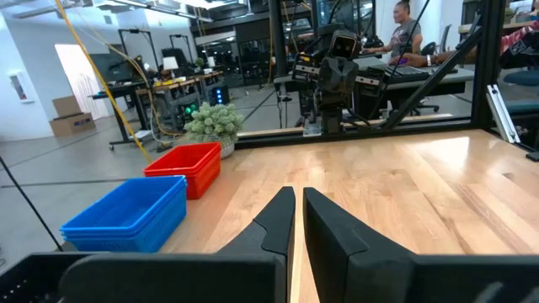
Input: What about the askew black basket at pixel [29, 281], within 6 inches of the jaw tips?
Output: no
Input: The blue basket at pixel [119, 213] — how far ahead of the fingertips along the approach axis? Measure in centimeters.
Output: approx. 29.4 centimeters
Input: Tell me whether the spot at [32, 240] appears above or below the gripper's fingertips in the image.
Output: below
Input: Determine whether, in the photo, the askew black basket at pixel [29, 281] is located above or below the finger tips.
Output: below
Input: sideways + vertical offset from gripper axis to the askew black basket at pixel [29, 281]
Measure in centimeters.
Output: left: 28.5 centimeters; down: 18.4 centimeters
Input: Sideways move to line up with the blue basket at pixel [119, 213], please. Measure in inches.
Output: left: 10.5 inches
